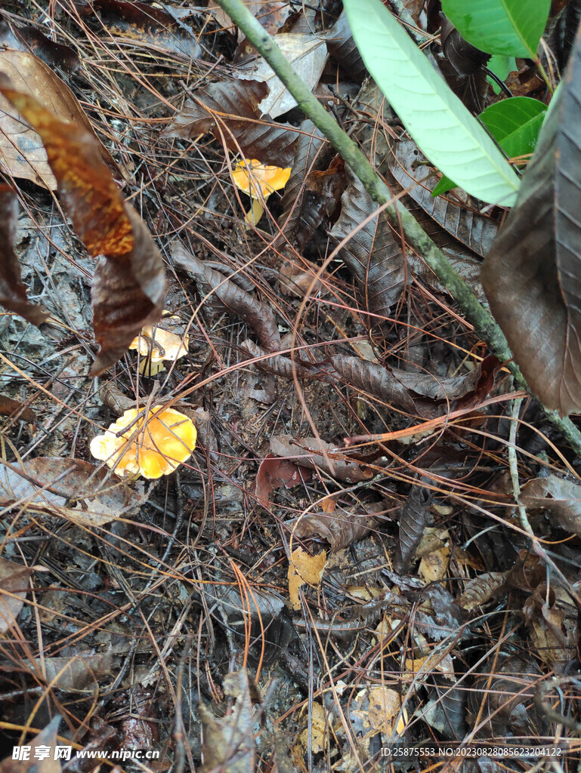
### From where this photo was taken, how far away is the mushroom cap at pixel 146,443? In mm, please.
roughly 244 mm

### Out of the dry brown leaf at pixel 304,573 and the wet fallen leaf at pixel 236,122, which is closer in?
the dry brown leaf

### Checking: how far is pixel 384,335 from my camera right now? In mm, please.
roughly 305 mm

### How far away from the viewer does the curled dry leaf at pixel 369,253 sit? In mm, please.
roughly 289 mm

### please estimate depth for pixel 20,333
In mm, please.
roughly 267 mm

### Between pixel 502,13 and the fallen leaf at pixel 301,65, what's closest to the camera?
pixel 502,13

### How far into the scene is pixel 134,620, counting from the camera? In mm, please.
roughly 242 mm

